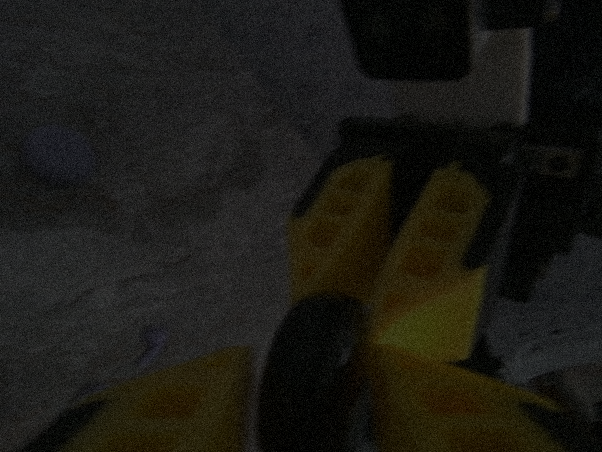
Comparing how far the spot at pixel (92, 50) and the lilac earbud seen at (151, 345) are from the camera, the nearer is the lilac earbud seen at (151, 345).
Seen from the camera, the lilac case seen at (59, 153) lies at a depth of 11.2 in.
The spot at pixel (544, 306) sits 27.0 in from the camera.
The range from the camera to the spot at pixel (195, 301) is 13.3 in.
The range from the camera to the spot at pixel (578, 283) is 25.3 in.
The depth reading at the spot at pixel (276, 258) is 17.7 in.
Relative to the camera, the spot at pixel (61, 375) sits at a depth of 9.3 in.
